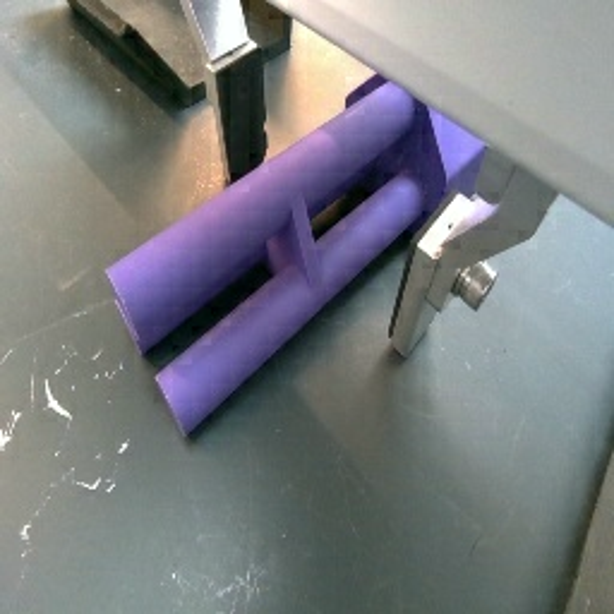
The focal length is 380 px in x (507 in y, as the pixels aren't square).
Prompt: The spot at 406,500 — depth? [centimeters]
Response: Around 10.7 cm.

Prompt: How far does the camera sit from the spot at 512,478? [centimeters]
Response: Around 11.3 cm.

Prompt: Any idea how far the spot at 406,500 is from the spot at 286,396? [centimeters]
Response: Around 4.2 cm.

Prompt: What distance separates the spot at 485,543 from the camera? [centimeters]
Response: Around 10.4 cm.

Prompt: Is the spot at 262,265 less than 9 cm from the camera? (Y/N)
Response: N.

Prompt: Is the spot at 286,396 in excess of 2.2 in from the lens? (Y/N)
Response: Y.

